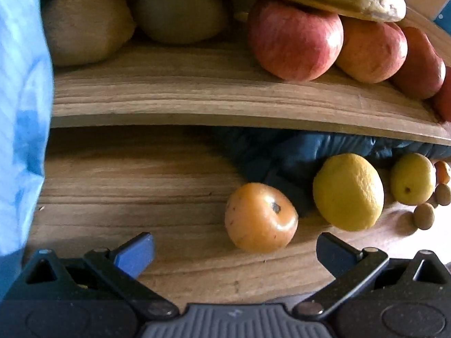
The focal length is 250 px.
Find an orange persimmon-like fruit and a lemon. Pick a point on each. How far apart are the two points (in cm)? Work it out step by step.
Orange persimmon-like fruit: pixel (260, 217), depth ≈ 14.6 cm
Lemon: pixel (348, 190), depth ≈ 16.2 cm
Difference in the image plane ≈ 6.5 cm
Depth difference = 16.2 - 14.6 = 1.6 cm
Distance = √(difference in the image plane² + depth difference²) = √(6.5² + 1.6²) = 6.7 cm
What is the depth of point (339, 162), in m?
0.171
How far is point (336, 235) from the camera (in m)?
0.195
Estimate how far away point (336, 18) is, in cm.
12.4
